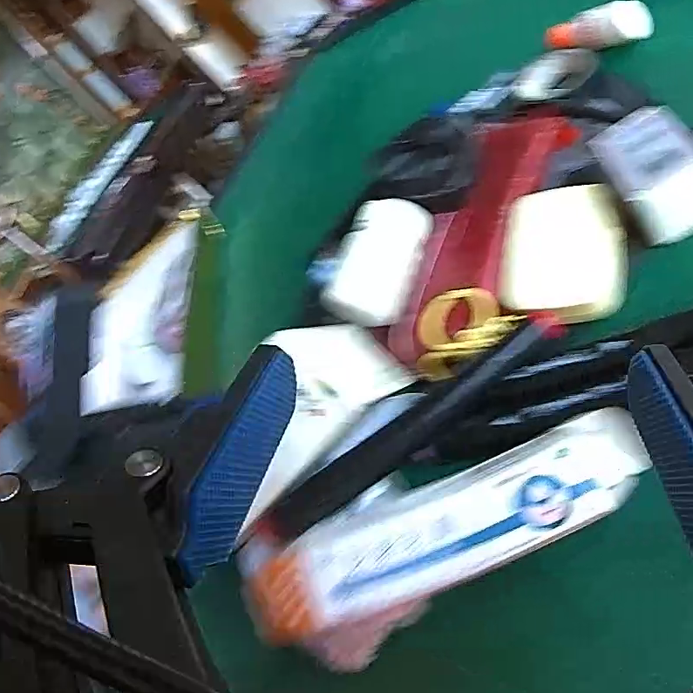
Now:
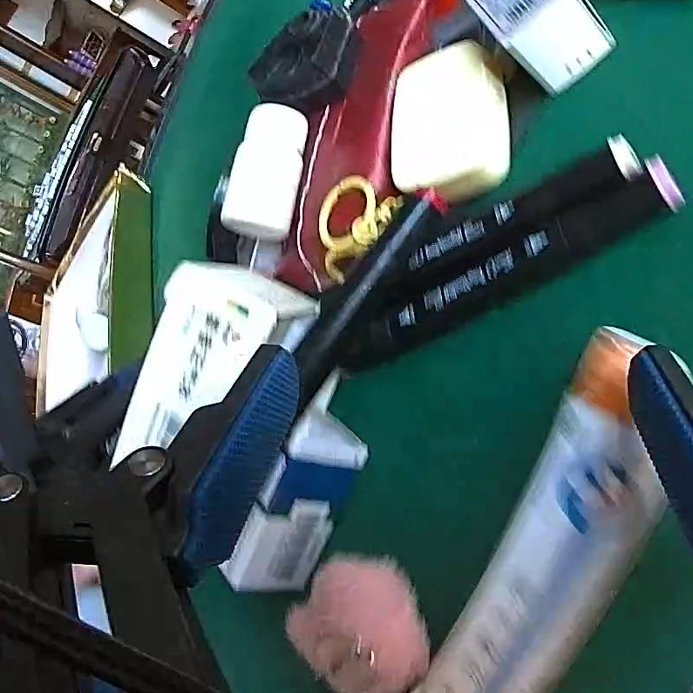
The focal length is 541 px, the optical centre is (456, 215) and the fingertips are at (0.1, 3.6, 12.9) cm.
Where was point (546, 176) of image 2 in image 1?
[649, 319]
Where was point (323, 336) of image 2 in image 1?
[414, 421]
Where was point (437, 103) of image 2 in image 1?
[560, 235]
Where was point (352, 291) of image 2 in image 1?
[453, 389]
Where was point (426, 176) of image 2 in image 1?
[542, 301]
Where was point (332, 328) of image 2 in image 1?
[425, 416]
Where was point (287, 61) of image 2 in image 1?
[411, 159]
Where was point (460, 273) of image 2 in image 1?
[563, 393]
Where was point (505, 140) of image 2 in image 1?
[619, 282]
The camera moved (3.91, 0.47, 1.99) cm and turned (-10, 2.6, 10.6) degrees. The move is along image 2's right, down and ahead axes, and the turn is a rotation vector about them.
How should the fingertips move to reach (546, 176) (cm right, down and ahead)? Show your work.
Match in image 1: (649, 319)
Lens distortion: too large to triangulate
Depth ≈ 17.7 cm
Right of the camera = (x - centre x) × depth / focal length = (546 - 456) × 17.7 / 541 = 2.9 cm
Down from the camera = (y - centre y) × depth / focal length = (176 - 215) × 17.7 / 541 = -1.3 cm
From the fingertips = (right, down, depth) - fingertips = (2.9, -1.3, 17.7) - (0.1, 3.6, 12.9) = (2.8, -4.9, 4.8) cm
If I closed now, would that point be between the fingertips? no
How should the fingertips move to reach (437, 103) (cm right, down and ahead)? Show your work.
Match in image 1: (560, 235)
Lens distortion: small
Corrected for the turn = (560, 235) rotated by (10, -2.6, -10.6) degrees = (529, 123)
Shift in x = 529 - 437 = 92 px
Pixels from centre = 529 - 456 = 73 px
Depth = (focal length × move right - pixels from centre × move ahead) / shift = (541 × 3.91 - 73 × 1.99) / 92 = (2115.31 - 145.27) / 92 = 1970.04 / 92 = 21.4 cm
Right of the camera = (x - centre x) × depth / focal length = (437 - 456) × 21.4 / 541 = -0.8 cm
Down from the camera = (y - centre y) × depth / focal length = (103 - 215) × 21.4 / 541 = -4.4 cm
From the fingertips = (right, down, depth) - fingertips = (-0.8, -4.4, 21.4) - (0.1, 3.6, 12.9) = (-0.9, -8.0, 8.5) cm
If I closed now, would that point be between the fingertips? no
